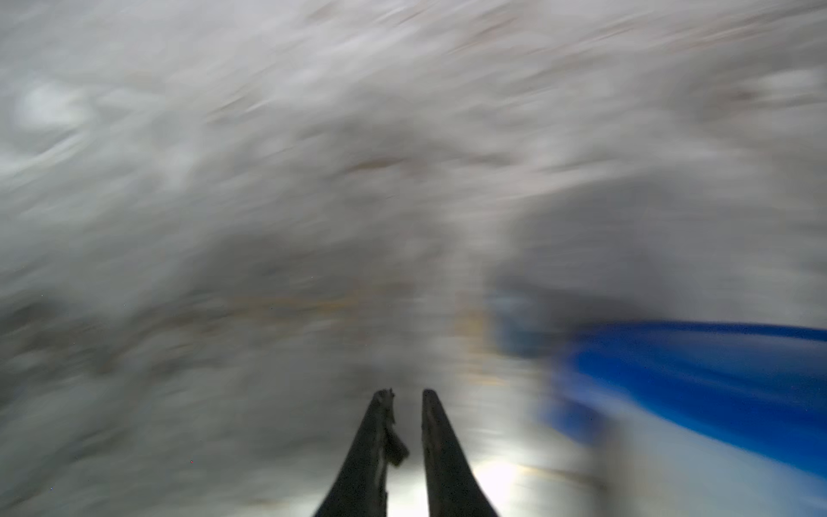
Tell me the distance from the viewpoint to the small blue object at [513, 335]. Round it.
0.12 m

